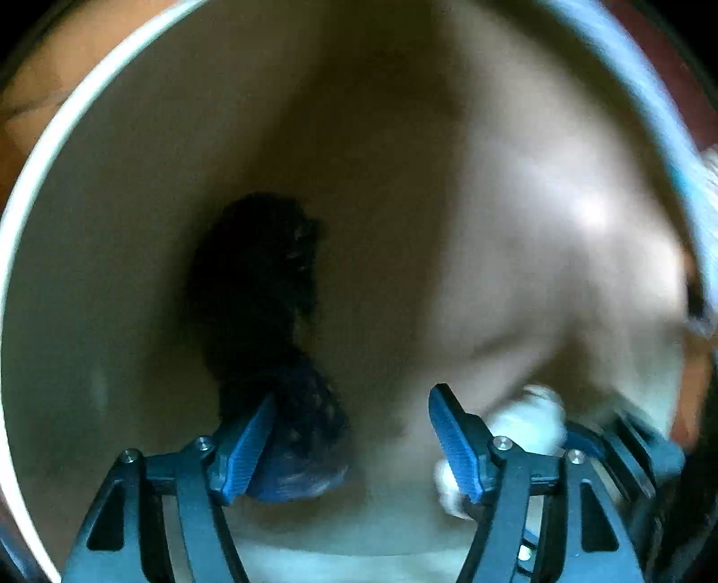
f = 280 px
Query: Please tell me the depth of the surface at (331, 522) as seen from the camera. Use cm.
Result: The camera is 14.9 cm from the surface at (331, 522).
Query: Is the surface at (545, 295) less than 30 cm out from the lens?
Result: Yes
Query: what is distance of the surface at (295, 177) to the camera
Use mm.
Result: Roughly 159 mm.
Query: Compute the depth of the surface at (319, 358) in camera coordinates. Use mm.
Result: Roughly 158 mm.
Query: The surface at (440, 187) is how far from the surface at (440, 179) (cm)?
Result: That's roughly 0.8 cm.
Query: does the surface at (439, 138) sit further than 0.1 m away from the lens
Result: Yes
